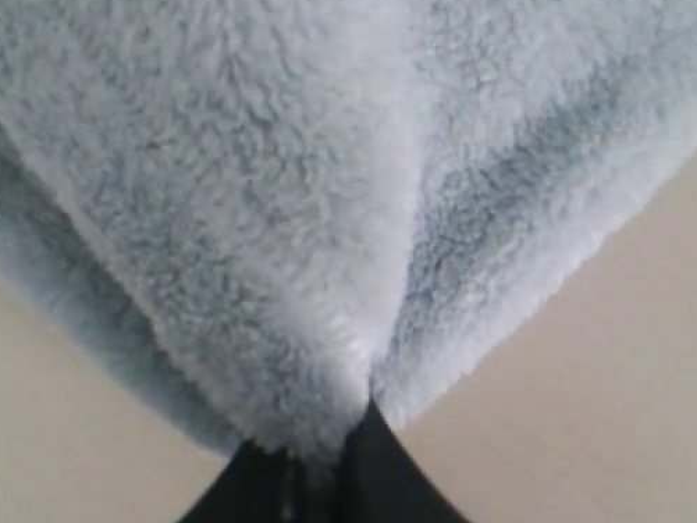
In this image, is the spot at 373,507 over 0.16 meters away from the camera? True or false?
False
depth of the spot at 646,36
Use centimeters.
~12.6 centimeters
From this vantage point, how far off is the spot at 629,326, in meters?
~0.124 meters
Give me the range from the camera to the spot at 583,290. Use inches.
~4.9 inches
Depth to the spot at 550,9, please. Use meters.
~0.123 meters
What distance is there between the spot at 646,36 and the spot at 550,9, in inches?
~0.7 inches
